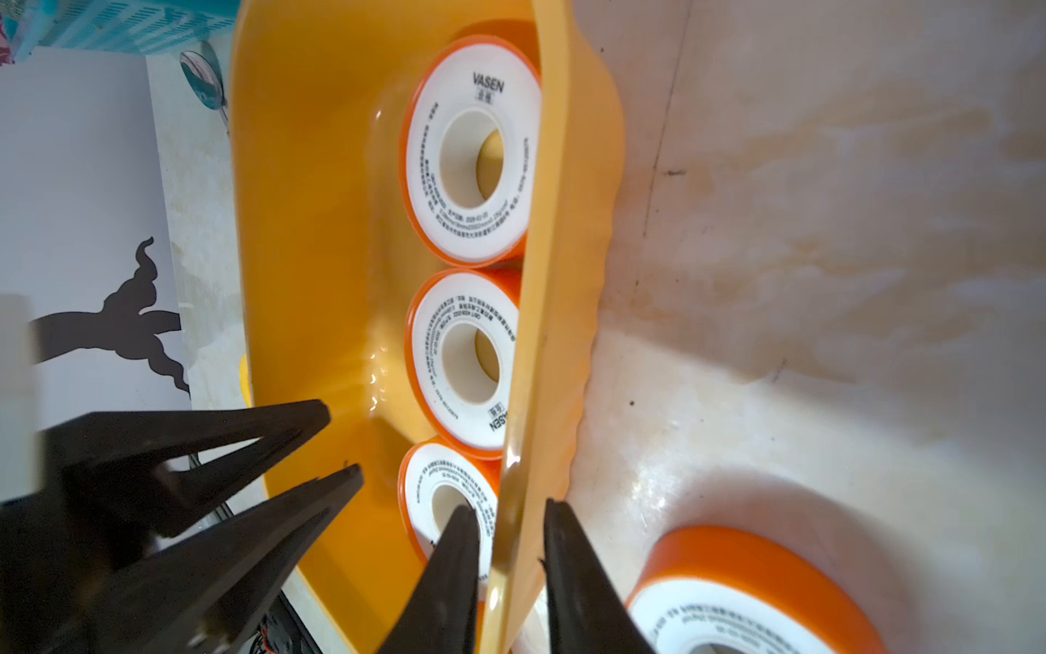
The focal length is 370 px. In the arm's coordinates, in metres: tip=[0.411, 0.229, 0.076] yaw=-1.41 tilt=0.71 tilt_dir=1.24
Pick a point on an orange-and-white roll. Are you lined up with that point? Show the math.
Orange-and-white roll: at (477, 96)
Going straight down, the gripper lands at: (513, 525)
Error right in the image: about -0.043 m
Error up in the image: about 0.116 m
Image right, in the arm's axes = (cos(yaw), sin(yaw)) = (cos(-1.41), sin(-1.41)) = (0.160, -0.987)
Image up, in the arm's axes = (-sin(yaw), cos(yaw)) = (0.987, 0.160)
Move = error right * image right + error up * image up = -0.043 * (0.160, -0.987) + 0.116 * (0.987, 0.160) = (0.108, 0.061) m
Goal = tip + move = (0.411, 0.229) + (0.108, 0.061) = (0.519, 0.290) m
Distance to move = sqrt(0.108^2 + 0.061^2) = 0.124 m
Lined up (within 0.02 m)? 0.124 >= 0.02, so no
